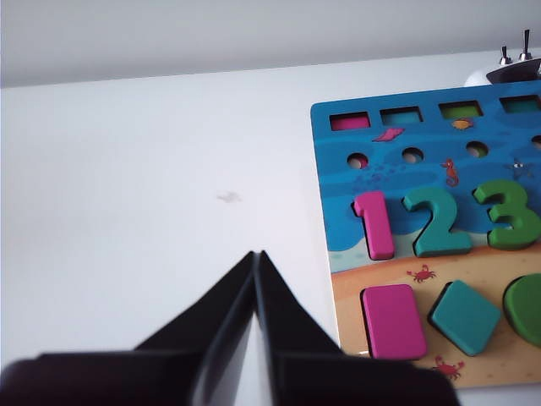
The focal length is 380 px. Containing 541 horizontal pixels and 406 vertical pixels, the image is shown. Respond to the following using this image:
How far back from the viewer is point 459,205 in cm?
21.5

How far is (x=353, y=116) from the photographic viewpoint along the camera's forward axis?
9.99 inches

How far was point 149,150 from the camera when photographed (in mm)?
367

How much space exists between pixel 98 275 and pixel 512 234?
0.247 meters

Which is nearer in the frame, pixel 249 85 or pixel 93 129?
pixel 93 129

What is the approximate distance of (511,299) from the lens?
181mm

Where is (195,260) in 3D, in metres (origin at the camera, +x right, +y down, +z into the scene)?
(-0.055, 0.037, 0.256)

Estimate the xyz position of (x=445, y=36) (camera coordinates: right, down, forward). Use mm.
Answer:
(217, -217, 501)

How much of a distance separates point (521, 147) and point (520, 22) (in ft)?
1.204

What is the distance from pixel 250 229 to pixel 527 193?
170 millimetres

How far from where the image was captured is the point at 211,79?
1.565 feet

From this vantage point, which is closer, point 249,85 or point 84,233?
point 84,233

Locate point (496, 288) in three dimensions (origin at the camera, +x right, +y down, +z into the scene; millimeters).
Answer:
(107, 42, 189)

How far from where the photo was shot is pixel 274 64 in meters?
0.510

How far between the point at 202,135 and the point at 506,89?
0.259m

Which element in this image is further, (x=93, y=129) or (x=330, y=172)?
(x=93, y=129)

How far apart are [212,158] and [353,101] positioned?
14.7cm

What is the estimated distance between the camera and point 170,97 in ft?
1.466

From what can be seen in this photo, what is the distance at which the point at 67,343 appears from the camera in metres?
0.217

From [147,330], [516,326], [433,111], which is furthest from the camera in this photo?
[433,111]

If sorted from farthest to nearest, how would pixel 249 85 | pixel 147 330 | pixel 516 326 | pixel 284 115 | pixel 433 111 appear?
pixel 249 85 > pixel 284 115 > pixel 433 111 > pixel 147 330 > pixel 516 326

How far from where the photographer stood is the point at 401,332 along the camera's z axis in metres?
0.173

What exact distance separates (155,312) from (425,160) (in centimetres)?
18.5
